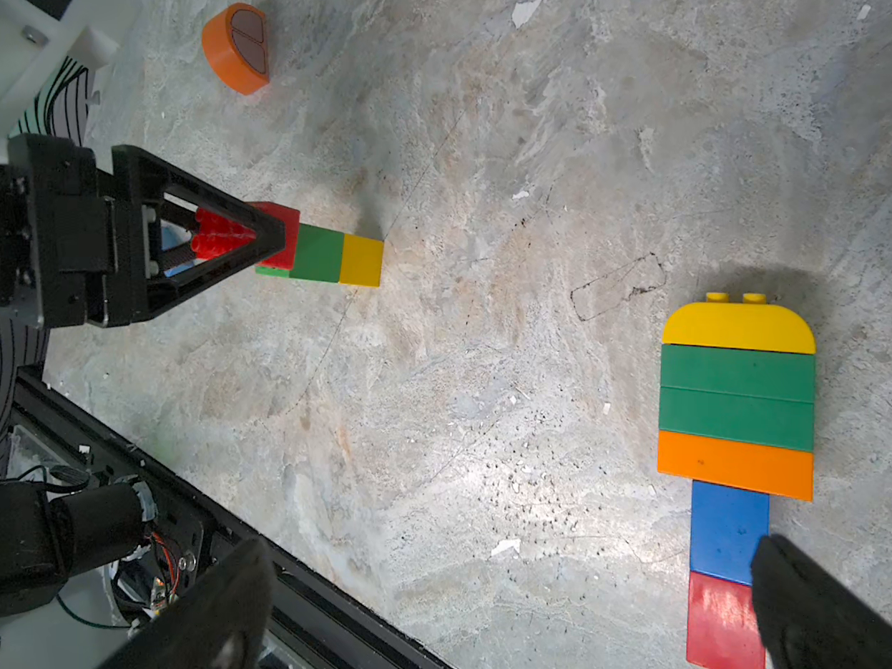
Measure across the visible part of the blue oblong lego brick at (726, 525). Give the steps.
True span ≈ 3.9 cm
Edges: (717, 577), (734, 488)
Apparent span = √((734 - 717)² + (577 - 488)²) = 91 px
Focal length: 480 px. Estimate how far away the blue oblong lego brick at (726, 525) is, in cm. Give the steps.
Distance = focal length · true span / apparent span = 480 · 3.9 / 91 = 20.6 cm
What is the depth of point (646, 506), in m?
0.264
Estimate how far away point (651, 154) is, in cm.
27.5
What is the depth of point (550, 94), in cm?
30.4
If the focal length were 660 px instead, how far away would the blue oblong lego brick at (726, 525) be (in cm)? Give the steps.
Distance = focal length · true span / apparent span = 660 · 3.9 / 91 = 28.3 cm
